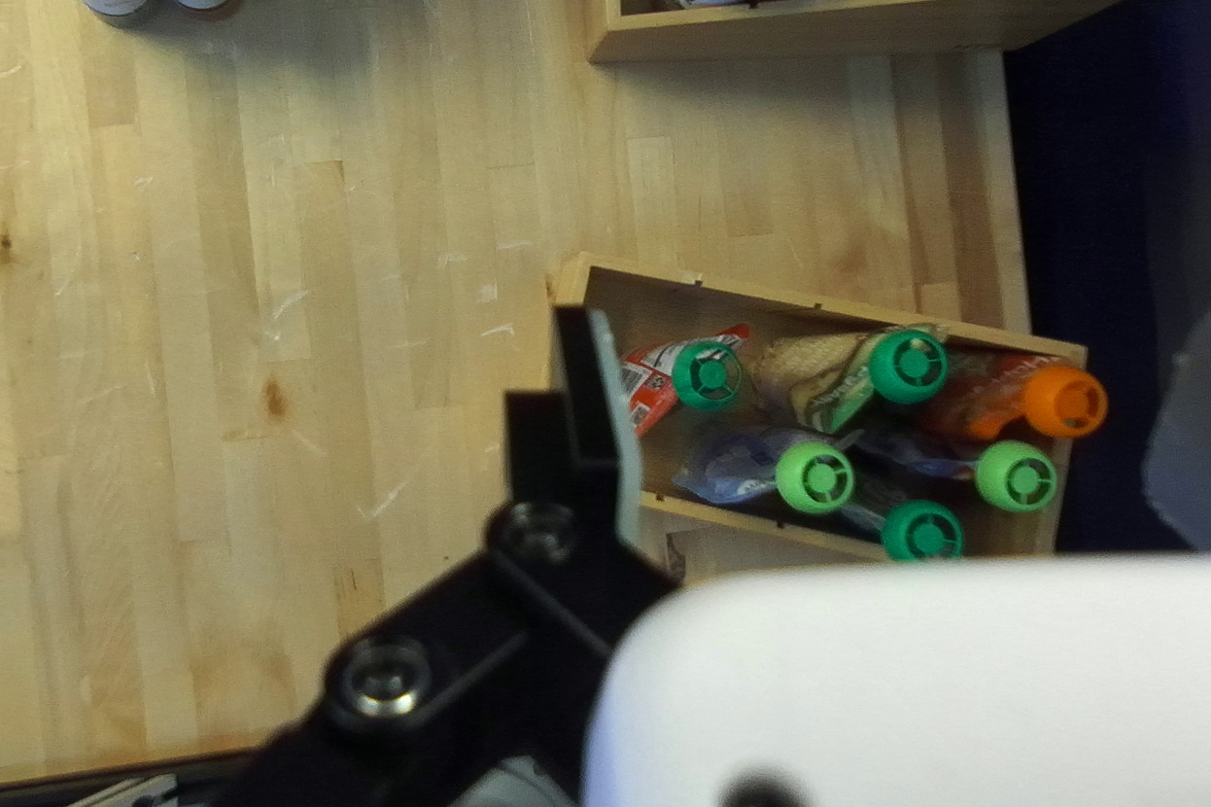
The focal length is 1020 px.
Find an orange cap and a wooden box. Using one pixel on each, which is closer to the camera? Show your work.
Orange cap: at (1064, 397), depth: about 45.0 cm
Wooden box: at (805, 28), depth: about 56.3 cm
Depths: 45.0 < 56.3
Closer to the camera: orange cap
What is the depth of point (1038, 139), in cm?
76.5
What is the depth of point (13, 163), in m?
0.580
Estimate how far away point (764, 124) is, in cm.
61.7
